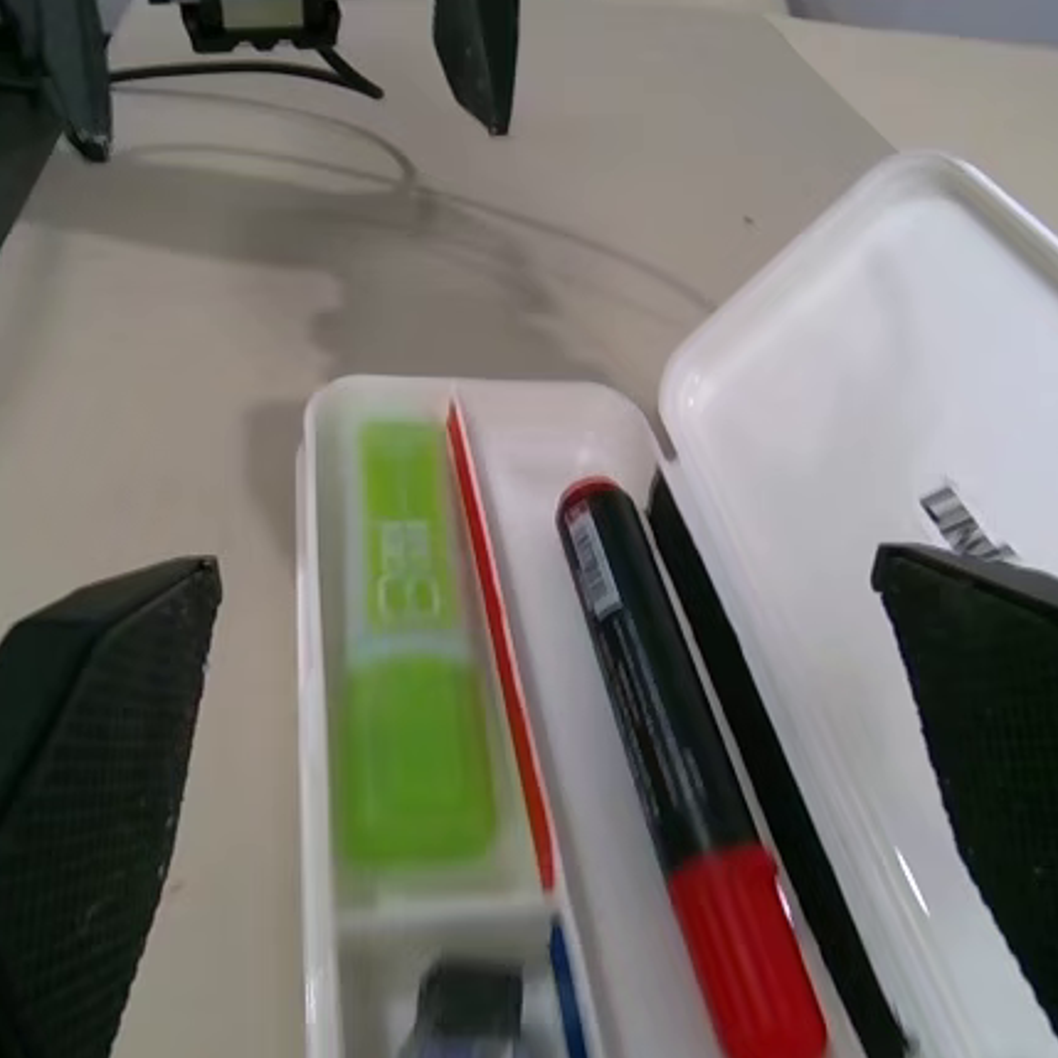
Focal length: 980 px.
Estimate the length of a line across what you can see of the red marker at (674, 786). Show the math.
Actual size ≈ 1.7 cm
Opposite edges: (641, 797), (731, 770)
Size in the image = √((731 − 641)² + (797 − 770)²) = 94 px
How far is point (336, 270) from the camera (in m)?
0.318
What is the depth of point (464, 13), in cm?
22.0
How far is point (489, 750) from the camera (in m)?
0.188
